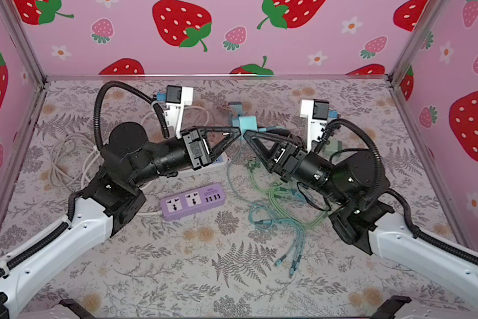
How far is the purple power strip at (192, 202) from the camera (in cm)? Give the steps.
Real size ≈ 16.6 cm
Edges: (160, 211), (224, 193)
Size in the image = √((224 − 160)² + (211 − 193)²) = 66 px
Focal length ≈ 370 px
Distance = focal length × real size ÷ size in the image = 370 × 16.6 ÷ 66 = 93.1 cm
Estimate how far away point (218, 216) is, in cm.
93.4
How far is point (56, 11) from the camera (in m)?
1.08
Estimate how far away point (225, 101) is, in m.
1.17
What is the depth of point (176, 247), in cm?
88.6
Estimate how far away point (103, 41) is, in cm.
117.4
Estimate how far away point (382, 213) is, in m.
0.60
